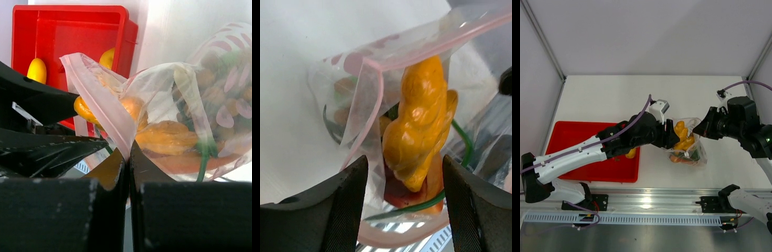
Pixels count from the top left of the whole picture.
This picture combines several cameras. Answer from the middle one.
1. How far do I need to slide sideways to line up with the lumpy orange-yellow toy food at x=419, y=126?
Right by 1.0 centimetres
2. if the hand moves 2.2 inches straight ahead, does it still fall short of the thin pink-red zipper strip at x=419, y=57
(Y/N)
N
